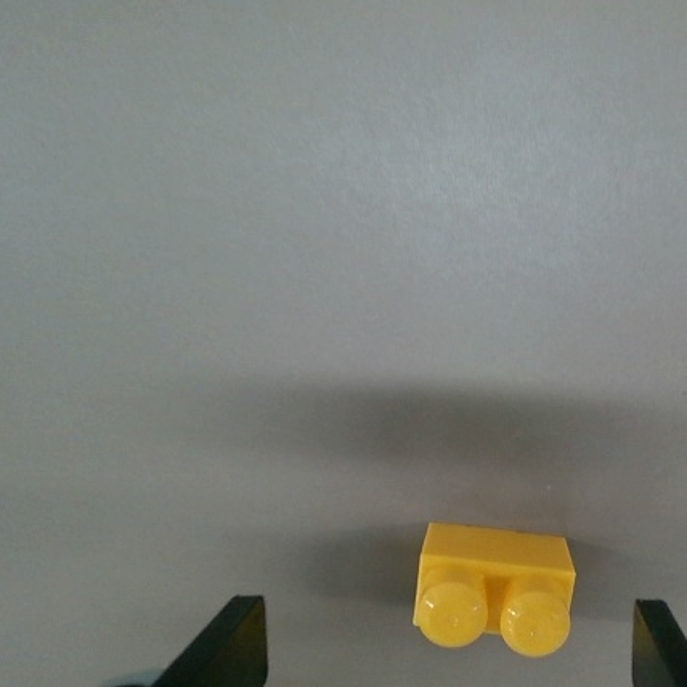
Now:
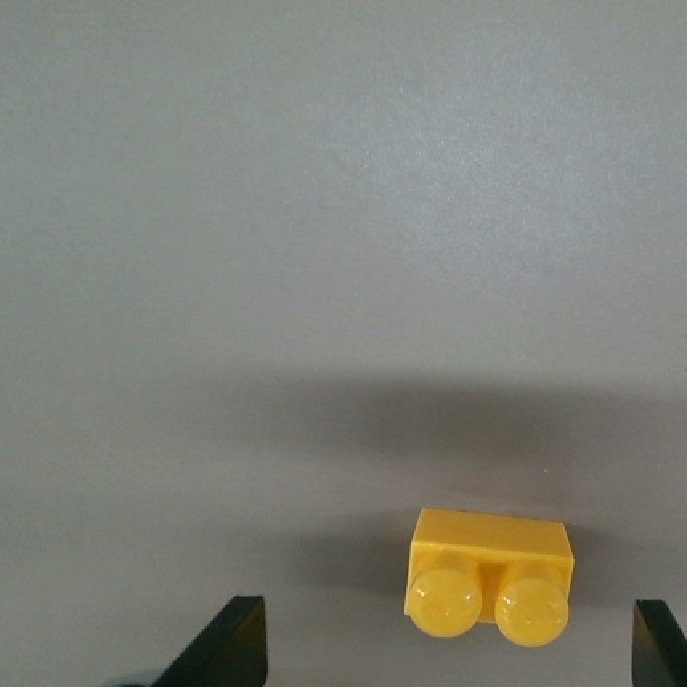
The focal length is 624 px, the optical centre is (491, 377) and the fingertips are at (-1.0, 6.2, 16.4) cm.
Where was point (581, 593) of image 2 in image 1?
[583, 604]
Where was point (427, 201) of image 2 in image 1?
[438, 230]
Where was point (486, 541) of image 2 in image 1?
[491, 555]
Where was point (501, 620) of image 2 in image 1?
[506, 631]
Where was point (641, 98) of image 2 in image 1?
[641, 135]
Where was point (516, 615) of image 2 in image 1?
[520, 626]
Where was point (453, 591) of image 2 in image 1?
[460, 603]
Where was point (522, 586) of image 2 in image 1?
[526, 599]
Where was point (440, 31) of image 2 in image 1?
[452, 70]
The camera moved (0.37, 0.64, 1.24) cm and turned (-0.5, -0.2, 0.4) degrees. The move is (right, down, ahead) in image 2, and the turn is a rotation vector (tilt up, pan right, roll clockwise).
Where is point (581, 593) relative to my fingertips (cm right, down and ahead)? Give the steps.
Match in image 1: (583, 604)
Lens distortion: small
With the camera's turn undone = (583, 604) rotated by (0.5, 0.2, -0.4) degrees = (586, 597)
Parallax in x = 586 − 581 = 5 px, too small to triangulate
Depth by eye ≈ 28.2 cm
Right of the camera = (x − centre x) × depth / focal length = (581 − 491) × 28.2 / 624 = 4.1 cm
Down from the camera = (y − centre y) × depth / focal length = (593 − 377) × 28.2 / 624 = 9.8 cm
From the fingertips = (right, down, depth) − fingertips = (4.1, 9.8, 28.2) − (-1.0, 6.2, 16.4) = (5.1, 3.6, 11.8) cm
If I closed now, would that point be between the fingertips? no
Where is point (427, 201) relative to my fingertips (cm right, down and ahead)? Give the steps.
Match in image 1: (438, 230)
Lens distortion: small
With the camera's turn undone = (438, 230) rotated by (0.5, 0.2, -0.4) degrees = (439, 225)
Parallax in y = 225 − 201 = 24 px
Pixels from centre = 225 − 377 = -152 px
Depth = (focal length × move down − pixels from centre × move ahead) / parallax = (624 × 0.64 − (-152) × 1.24) / 24 = (399.36 − (-188.48)) / 24 = 587.84 / 24 = 24.5 cm
Right of the camera = (x − centre x) × depth / focal length = (427 − 491) × 24.5 / 624 = -2.5 cm
Down from the camera = (y − centre y) × depth / focal length = (201 − 377) × 24.5 / 624 = -6.9 cm
From the fingertips = (right, down, depth) − fingertips = (-2.5, -6.9, 24.5) − (-1.0, 6.2, 16.4) = (-1.5, -13.1, 8.1) cm
If I closed now, would that point be between the fingertips? no
